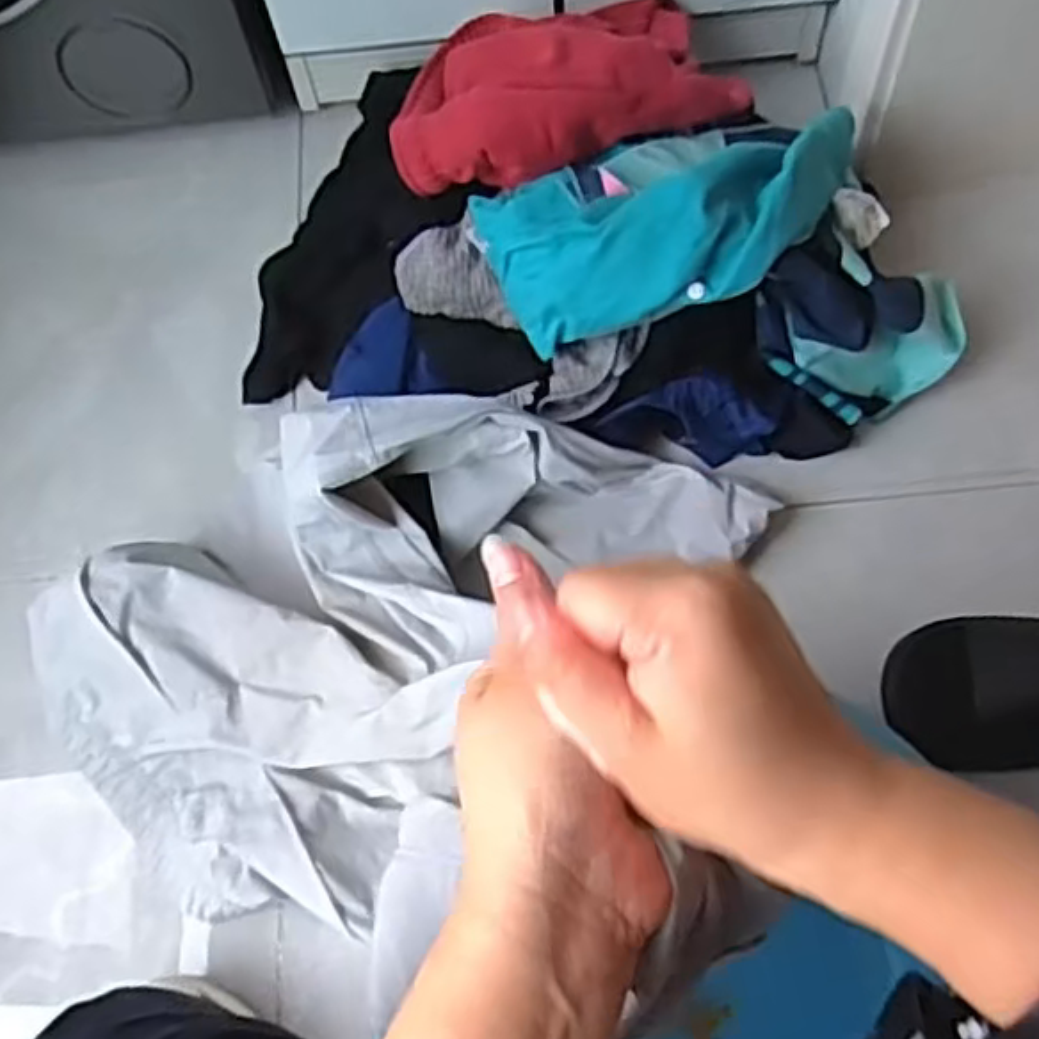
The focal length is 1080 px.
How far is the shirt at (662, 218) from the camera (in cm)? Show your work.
Edge pixels: (483, 255), (856, 134)
Real span ≈ 30.3 cm
Span in pixels = √((856 − 483)² + (255 − 134)²) = 392 px
Depth = focal length × real span ÷ span in pixels = 1080 × 30.3 ÷ 392 = 83.5 cm
